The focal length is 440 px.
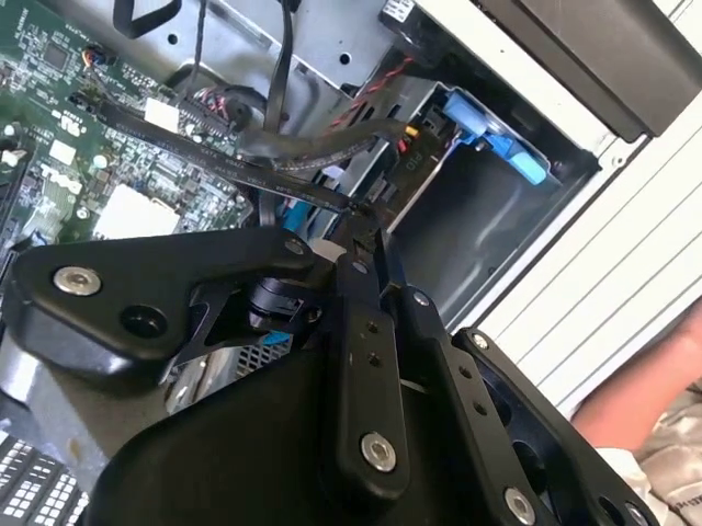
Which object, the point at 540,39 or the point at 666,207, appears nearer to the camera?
the point at 540,39

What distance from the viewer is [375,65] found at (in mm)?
201

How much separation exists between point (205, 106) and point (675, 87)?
0.787ft

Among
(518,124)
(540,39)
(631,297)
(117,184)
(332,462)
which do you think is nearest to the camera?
(332,462)

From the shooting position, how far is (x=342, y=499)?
0.060 metres

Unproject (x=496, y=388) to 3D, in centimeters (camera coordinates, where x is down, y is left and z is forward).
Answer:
(3.1, -3.6, 10.6)

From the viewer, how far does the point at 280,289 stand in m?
0.103

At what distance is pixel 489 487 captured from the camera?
0.065 meters

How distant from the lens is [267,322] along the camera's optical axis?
0.106m

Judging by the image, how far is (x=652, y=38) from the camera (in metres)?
0.140

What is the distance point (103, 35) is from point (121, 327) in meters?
0.271

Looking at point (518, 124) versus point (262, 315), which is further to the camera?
point (518, 124)

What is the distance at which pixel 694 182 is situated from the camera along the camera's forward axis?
34.6cm

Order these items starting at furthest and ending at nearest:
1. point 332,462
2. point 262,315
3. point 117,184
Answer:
point 117,184 > point 262,315 > point 332,462

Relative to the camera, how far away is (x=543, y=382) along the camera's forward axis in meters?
0.429

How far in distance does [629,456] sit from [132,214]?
0.649m

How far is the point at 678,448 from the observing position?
0.598m

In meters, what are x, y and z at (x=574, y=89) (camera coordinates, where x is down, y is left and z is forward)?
(-0.058, -0.075, 0.144)

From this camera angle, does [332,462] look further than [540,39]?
No

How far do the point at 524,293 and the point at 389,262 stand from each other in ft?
0.937

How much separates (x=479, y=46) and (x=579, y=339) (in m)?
0.354

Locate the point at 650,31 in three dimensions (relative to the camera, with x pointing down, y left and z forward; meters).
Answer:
(-0.075, -0.098, 0.140)

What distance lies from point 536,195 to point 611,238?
0.221m
